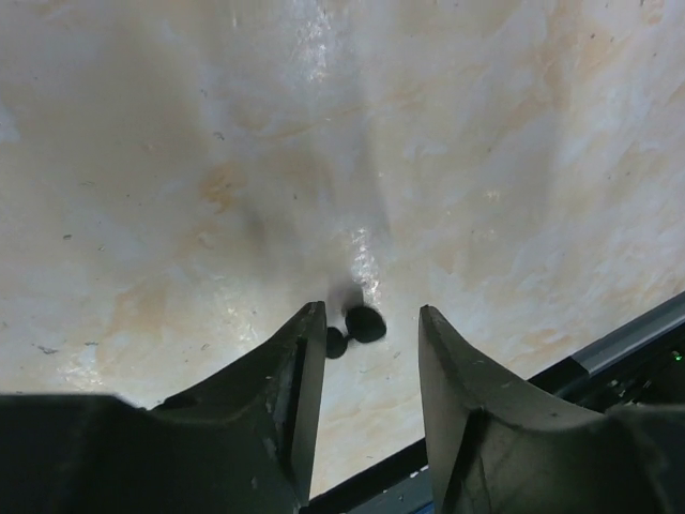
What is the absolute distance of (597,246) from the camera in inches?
9.38

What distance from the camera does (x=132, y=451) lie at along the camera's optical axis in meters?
0.04

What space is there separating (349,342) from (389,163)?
82mm

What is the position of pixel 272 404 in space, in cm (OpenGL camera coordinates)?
(-1.1, -2.4, -7.7)

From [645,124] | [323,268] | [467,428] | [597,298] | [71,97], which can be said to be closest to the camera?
[467,428]

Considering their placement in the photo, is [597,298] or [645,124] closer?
[645,124]

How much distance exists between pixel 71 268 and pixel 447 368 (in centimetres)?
10.5

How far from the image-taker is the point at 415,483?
0.32 m

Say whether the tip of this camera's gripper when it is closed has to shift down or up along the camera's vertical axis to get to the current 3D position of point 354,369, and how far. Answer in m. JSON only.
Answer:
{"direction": "down", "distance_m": 0.032}

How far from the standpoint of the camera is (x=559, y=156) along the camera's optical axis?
18.5 centimetres

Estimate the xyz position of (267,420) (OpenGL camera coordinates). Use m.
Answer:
(-0.011, -0.025, -0.071)

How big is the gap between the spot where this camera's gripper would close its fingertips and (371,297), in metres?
0.04

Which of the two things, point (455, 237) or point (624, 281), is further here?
point (624, 281)

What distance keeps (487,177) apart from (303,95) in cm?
8.3

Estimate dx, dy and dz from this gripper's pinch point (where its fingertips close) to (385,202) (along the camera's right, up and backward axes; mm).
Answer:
(7, 38, -14)

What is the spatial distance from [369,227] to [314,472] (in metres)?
0.16

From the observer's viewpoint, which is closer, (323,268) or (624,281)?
(323,268)

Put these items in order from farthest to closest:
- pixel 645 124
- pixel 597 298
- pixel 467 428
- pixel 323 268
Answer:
pixel 597 298, pixel 645 124, pixel 323 268, pixel 467 428

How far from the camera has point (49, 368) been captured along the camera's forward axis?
0.15m

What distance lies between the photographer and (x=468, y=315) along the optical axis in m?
0.23

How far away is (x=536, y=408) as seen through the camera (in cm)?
7.3

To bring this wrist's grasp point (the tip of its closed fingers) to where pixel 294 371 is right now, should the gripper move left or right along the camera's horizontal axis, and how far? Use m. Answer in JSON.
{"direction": "left", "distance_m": 0.018}

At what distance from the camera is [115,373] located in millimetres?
158

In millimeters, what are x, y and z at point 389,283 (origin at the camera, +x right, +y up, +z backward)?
(19, -11, -188)

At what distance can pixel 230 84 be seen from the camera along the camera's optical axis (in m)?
0.12

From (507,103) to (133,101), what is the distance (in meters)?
0.12

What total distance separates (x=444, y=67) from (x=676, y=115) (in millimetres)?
135
